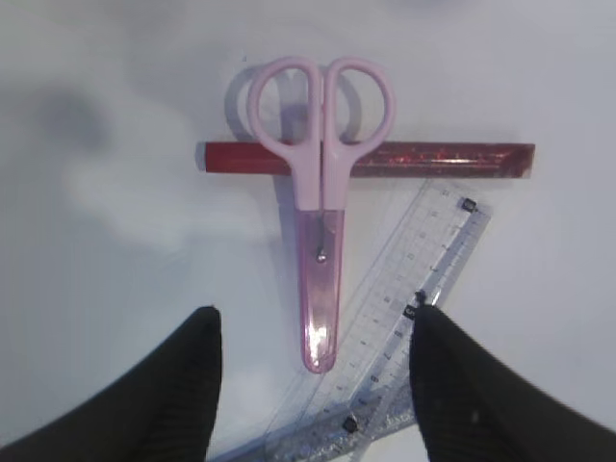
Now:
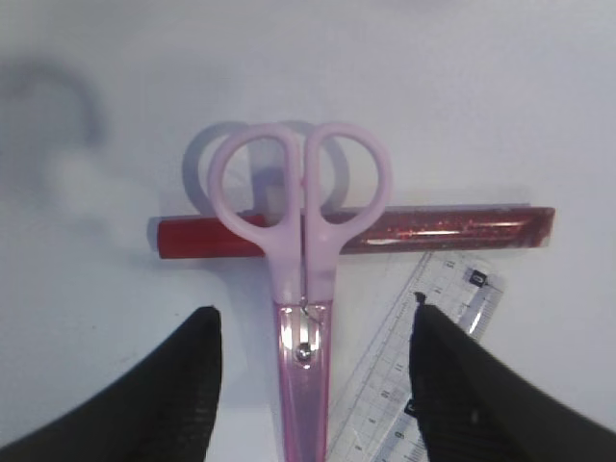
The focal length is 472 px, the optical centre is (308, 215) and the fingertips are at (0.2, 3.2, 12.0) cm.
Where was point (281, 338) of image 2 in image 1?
[301, 241]
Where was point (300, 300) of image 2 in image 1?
[318, 209]
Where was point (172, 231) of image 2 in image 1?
[217, 149]
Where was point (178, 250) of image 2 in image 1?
[221, 166]
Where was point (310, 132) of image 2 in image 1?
[330, 64]
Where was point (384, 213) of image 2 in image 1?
[390, 141]
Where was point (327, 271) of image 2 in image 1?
[340, 184]
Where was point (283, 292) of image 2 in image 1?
[304, 200]
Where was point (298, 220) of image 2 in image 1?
[318, 142]
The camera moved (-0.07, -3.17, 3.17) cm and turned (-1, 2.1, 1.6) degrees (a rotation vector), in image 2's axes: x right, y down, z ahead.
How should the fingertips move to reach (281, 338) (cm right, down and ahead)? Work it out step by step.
Match in image 1: (301, 241)
Lens distortion: small
Without the rotation = (301, 241) rotated by (1, -2.1, -1.6) degrees = (284, 233)
Shift in y = 233 − 338 = -105 px
Pixels from centre = 233 − 215 = 18 px
Depth = (focal length × move down − pixels from centre × move ahead) / shift = (472 × (-3.17) − 18 × 3.17) / (-105) = (-1496.24 − 57.06) / (-105) = -1553.3 / (-105) = 14.8 cm
Right of the camera = (x − centre x) × depth / focal length = (281 − 308) × 14.8 / 472 = -0.8 cm
Down from the camera = (y − centre y) × depth / focal length = (338 − 215) × 14.8 / 472 = 3.9 cm
Offset = (right, down, depth) − fingertips = (-0.8, 3.9, 14.8) − (0.2, 3.2, 12.0) = (-1.0, 0.7, 2.8) cm
Would closing now pinch that exact spot? no
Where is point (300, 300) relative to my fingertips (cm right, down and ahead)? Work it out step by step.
Match in image 1: (318, 209)
Lens distortion: small
Without the rotation = (318, 209) rotated by (1, -2.1, -1.6) degrees = (300, 201)
Shift in y = 201 − 300 = -99 px
Pixels from centre = 201 − 215 = -14 px
Depth = (focal length × move down − pixels from centre × move ahead) / shift = (472 × (-3.17) − (-14) × 3.17) / (-99) = (-1496.24 − (-44.38)) / (-99) = -1451.86 / (-99) = 14.7 cm
Right of the camera = (x − centre x) × depth / focal length = (300 − 308) × 14.7 / 472 = -0.2 cm
Down from the camera = (y − centre y) × depth / focal length = (300 − 215) × 14.7 / 472 = 2.6 cm
Offset = (right, down, depth) − fingertips = (-0.2, 2.6, 14.7) − (0.2, 3.2, 12.0) = (-0.4, -0.6, 2.7) cm
Would closing now pinch that exact spot? no
